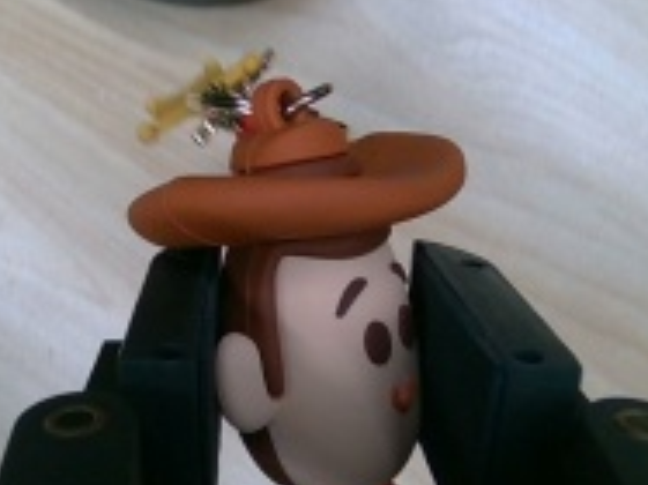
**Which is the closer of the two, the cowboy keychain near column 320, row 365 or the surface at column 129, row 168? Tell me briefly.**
The cowboy keychain near column 320, row 365 is closer.

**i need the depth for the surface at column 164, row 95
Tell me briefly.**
Close to 27.5 cm.

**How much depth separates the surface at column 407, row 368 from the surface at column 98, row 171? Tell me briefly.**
My estimate is 17.8 cm.

